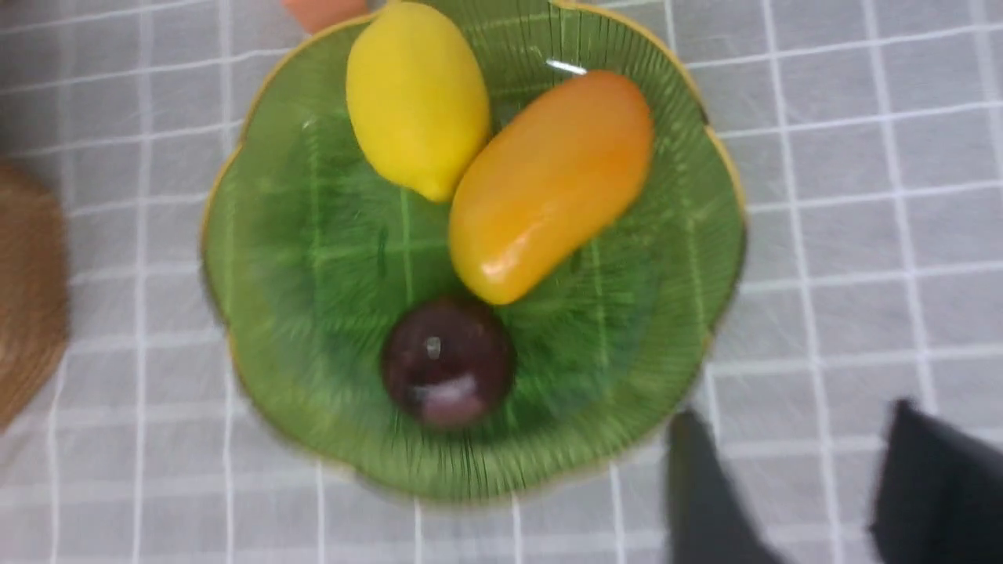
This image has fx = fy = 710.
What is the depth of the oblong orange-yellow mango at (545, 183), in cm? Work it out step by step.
True size ≈ 11.1 cm
Endpoints: (452, 261), (645, 101)
Size in the image = √((645 - 452)² + (261 - 101)²) = 251 px
Depth = focal length × true size / size in the image = 710 × 11.1 / 251 = 31.4 cm
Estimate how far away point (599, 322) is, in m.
0.35
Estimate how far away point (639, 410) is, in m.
0.32
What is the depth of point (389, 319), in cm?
36.3
